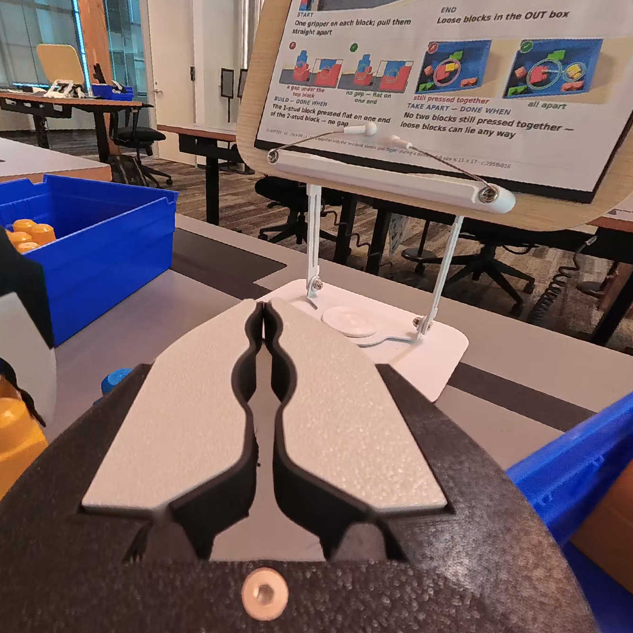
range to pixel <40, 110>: 109.2 inches
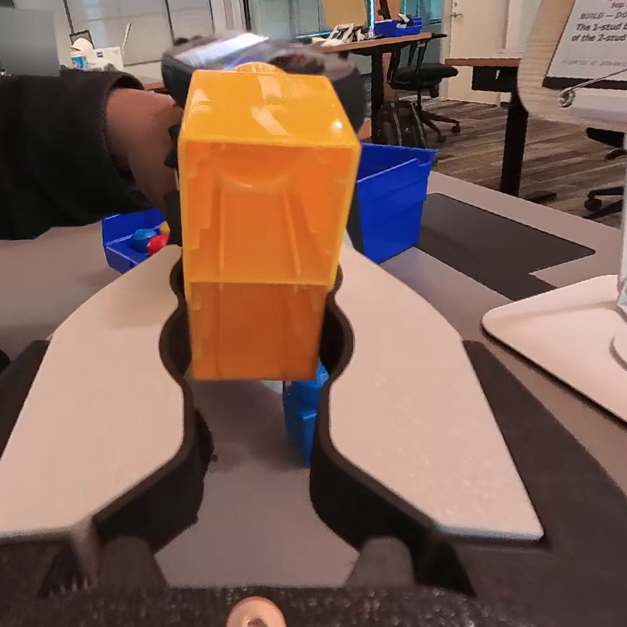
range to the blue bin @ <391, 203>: 19.6 inches
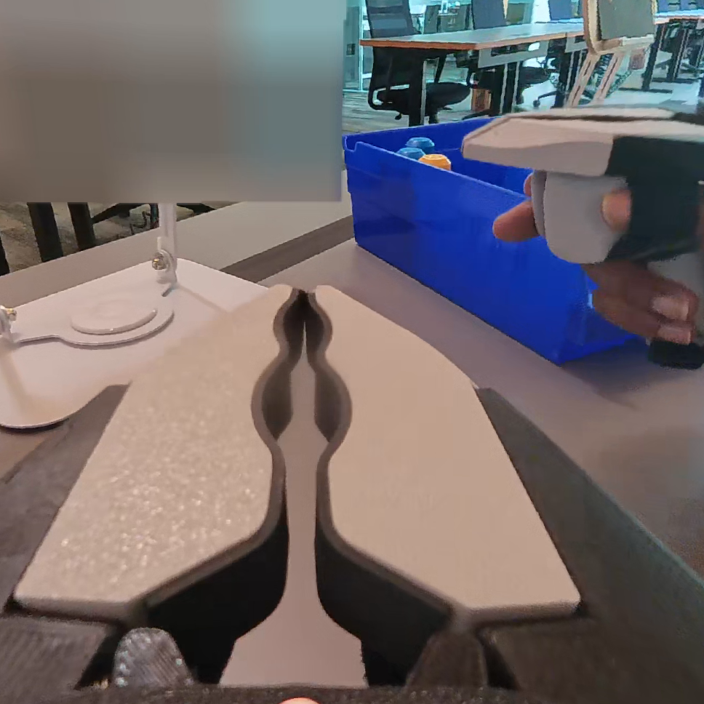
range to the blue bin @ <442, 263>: 18.1 inches
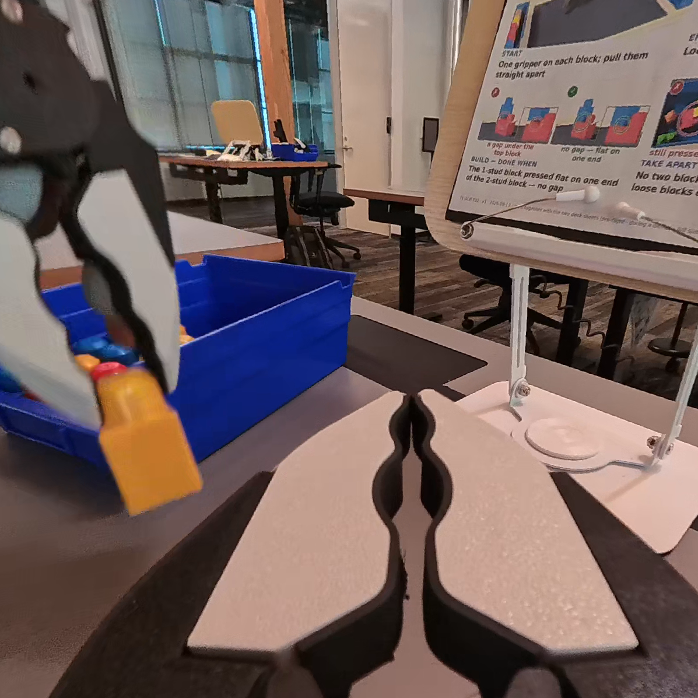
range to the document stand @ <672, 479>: 12.6 inches
